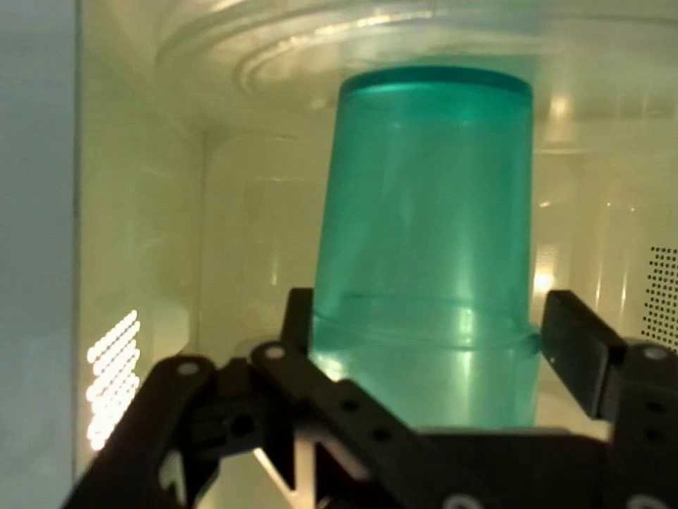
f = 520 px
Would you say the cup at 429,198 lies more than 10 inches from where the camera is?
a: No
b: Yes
a: No

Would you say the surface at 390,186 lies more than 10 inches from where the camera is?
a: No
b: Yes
a: No

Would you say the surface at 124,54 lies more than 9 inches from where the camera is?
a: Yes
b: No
b: No

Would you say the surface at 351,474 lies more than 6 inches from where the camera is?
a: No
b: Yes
a: No

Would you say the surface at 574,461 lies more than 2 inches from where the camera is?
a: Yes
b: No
a: Yes

